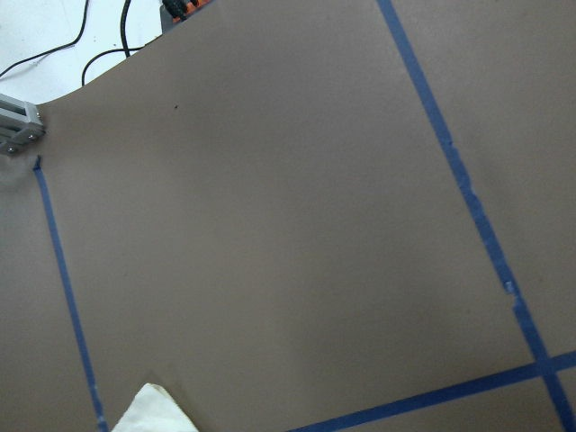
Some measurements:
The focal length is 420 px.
distance camera to pixel (238, 91): 16 inches
depth offset pixel (169, 101) relative to pixel (393, 280): 3 inches
pixel (259, 374) distance from lens: 14 inches
Euclidean pixel (314, 217)–pixel (238, 91): 6 inches
depth of pixel (256, 391): 14 inches
pixel (314, 217) distance from lens: 14 inches
camera depth of pixel (387, 410): 13 inches
